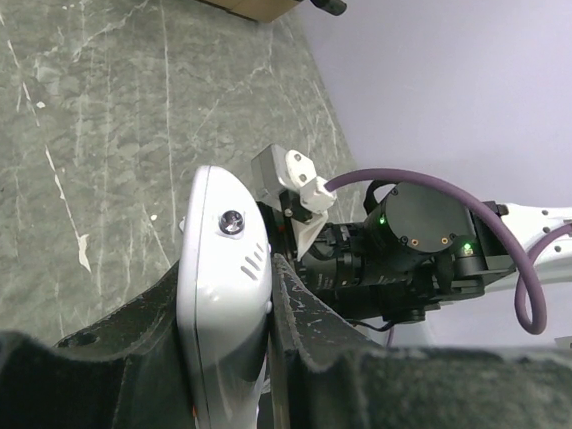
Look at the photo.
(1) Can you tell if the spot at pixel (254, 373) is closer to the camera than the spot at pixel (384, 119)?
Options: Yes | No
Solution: Yes
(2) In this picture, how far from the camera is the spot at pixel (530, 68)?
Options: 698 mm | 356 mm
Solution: 698 mm
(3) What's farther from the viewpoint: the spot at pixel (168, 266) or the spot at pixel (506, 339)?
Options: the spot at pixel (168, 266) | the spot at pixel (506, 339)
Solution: the spot at pixel (506, 339)
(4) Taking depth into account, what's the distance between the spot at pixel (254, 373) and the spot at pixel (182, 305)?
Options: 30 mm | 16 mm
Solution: 30 mm
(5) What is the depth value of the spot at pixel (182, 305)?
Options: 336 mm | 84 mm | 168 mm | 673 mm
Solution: 84 mm
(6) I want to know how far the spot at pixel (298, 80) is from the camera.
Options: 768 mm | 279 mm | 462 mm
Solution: 768 mm
